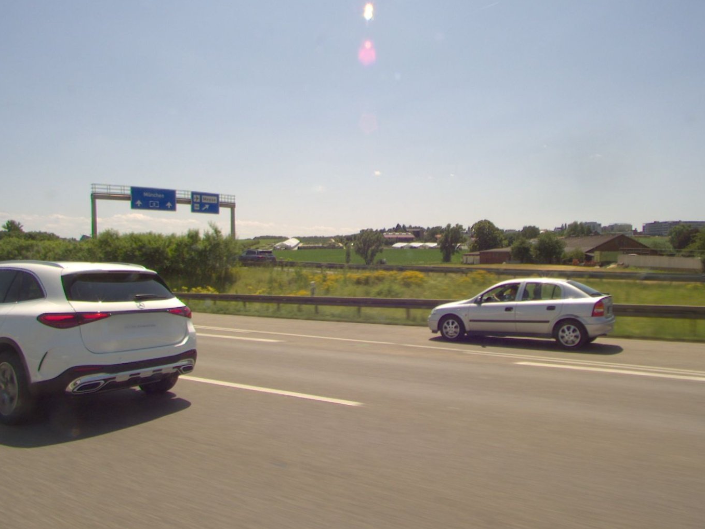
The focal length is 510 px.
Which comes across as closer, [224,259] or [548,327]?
[548,327]

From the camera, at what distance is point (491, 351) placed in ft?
34.0

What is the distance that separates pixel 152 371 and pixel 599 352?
336 inches

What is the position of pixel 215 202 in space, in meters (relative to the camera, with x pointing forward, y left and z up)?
(65.87, 17.49, 7.58)

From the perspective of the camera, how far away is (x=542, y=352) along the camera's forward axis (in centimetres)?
1025

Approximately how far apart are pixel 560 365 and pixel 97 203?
192 feet

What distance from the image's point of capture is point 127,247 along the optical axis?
35.3 metres

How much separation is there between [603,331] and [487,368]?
9.97 feet

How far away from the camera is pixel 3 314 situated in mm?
5486

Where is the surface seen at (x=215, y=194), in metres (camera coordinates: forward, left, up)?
(65.91, 17.53, 8.64)

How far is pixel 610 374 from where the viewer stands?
779 centimetres

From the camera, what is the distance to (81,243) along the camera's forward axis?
41006 mm

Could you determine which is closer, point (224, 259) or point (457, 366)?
point (457, 366)

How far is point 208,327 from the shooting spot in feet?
16.3

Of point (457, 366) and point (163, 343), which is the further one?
point (457, 366)

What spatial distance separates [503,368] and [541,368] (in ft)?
1.93

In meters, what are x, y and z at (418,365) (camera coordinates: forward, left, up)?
(8.72, -1.15, -1.67)

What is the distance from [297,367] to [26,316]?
13.8 feet

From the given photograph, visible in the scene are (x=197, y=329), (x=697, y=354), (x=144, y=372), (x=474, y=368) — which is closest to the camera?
(x=144, y=372)

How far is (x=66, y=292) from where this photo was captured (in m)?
5.08

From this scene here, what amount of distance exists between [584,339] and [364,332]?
5838 millimetres

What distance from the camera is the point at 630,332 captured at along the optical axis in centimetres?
957

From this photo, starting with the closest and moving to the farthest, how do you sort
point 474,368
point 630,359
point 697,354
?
point 474,368
point 630,359
point 697,354
